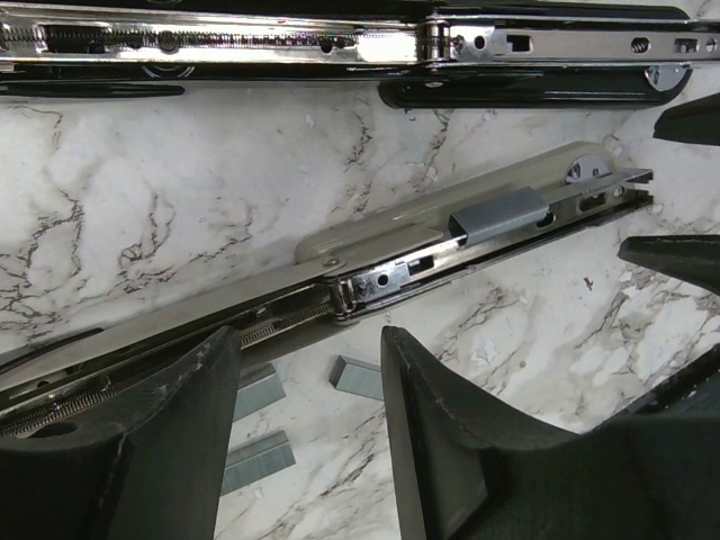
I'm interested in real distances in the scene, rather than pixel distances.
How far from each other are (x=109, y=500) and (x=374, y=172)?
0.494 ft

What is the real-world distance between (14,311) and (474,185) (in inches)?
6.83

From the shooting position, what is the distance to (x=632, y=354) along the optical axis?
0.923 feet

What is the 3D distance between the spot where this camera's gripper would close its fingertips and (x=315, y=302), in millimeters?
20

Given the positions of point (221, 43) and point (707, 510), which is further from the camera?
point (221, 43)

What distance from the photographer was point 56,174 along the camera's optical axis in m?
0.15

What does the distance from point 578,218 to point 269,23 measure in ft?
0.45

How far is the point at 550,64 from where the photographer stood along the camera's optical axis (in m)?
0.17

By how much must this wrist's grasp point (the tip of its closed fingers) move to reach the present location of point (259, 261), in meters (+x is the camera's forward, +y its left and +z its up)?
(0.031, 0.023, 0.024)

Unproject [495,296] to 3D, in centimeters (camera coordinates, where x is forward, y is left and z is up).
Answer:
(22.9, -6.3, -1.2)

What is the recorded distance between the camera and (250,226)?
174mm

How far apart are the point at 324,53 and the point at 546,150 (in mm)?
119

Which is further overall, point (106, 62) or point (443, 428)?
point (106, 62)

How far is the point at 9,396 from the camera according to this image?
0.448 ft

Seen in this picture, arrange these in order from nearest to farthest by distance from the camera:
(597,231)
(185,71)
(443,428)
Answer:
(443,428), (185,71), (597,231)

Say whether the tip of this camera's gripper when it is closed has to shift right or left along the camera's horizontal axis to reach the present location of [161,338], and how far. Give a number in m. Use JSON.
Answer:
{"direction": "left", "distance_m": 0.047}

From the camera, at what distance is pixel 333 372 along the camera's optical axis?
0.672 feet

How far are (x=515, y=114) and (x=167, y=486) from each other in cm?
19.0

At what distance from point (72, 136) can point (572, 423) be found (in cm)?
27.7

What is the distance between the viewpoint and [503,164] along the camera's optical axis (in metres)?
0.21

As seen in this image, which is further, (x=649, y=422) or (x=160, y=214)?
(x=160, y=214)

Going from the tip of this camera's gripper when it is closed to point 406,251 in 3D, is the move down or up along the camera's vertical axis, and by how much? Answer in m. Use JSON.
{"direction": "up", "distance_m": 0.027}

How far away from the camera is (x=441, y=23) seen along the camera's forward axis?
15.5 cm

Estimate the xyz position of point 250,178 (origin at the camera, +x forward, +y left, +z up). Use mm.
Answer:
(170, 39, 32)

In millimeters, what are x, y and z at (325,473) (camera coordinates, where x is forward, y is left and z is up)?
(217, 16, -91)

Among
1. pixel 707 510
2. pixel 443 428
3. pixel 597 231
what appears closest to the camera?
pixel 707 510

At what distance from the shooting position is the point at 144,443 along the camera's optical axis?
70 mm
